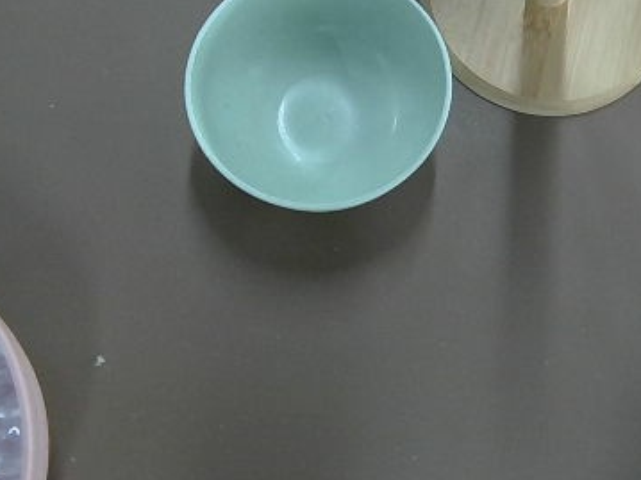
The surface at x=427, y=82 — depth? About 0.424 metres.
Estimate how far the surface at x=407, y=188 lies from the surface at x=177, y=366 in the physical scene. About 0.154 metres.
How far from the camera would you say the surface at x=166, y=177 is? About 0.468 metres.
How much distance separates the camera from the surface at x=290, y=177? About 0.441 metres.
